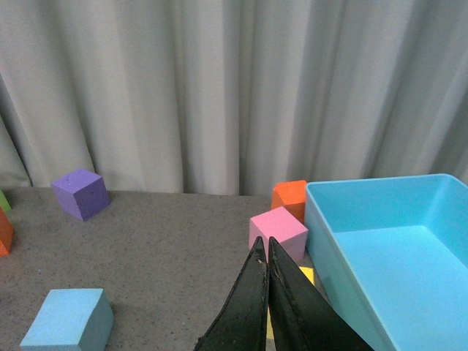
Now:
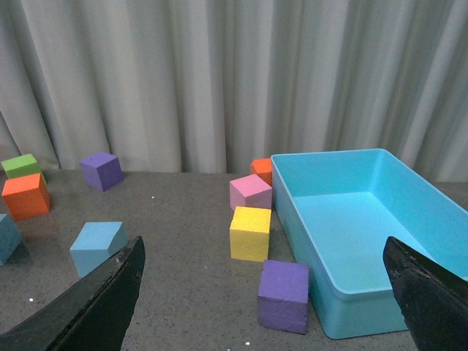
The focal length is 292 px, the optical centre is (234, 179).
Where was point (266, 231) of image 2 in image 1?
hidden
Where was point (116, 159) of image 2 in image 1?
[100, 180]
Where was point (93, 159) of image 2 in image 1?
[69, 181]
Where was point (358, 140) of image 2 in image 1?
[405, 155]
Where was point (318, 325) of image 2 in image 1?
out of view
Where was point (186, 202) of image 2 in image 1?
[191, 240]
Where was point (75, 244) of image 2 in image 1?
[30, 333]
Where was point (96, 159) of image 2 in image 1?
[73, 180]
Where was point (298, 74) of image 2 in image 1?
[335, 73]
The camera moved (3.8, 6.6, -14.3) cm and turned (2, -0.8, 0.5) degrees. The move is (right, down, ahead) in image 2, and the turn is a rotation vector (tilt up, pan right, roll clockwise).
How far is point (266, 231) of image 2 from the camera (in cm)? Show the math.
Match in image 1: hidden, so can't triangulate
Estimated depth ≈ 42.8 cm
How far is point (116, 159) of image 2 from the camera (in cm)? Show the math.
Match in image 1: (100, 180)
Lens distortion: small
With the camera's turn undone = (100, 180) rotated by (-2, 0.8, -0.5) degrees = (105, 191)
Shift in y = 191 - 159 = 32 px
Pixels from centre = 191 - 179 = 12 px
Depth = (focal length × move down - pixels from centre × move ahead) / shift = (292 × 6.6 - 12 × (-14.3)) / 32 = (1927.2 - (-171.6)) / 32 = 2098.8 / 32 = 65.6 cm
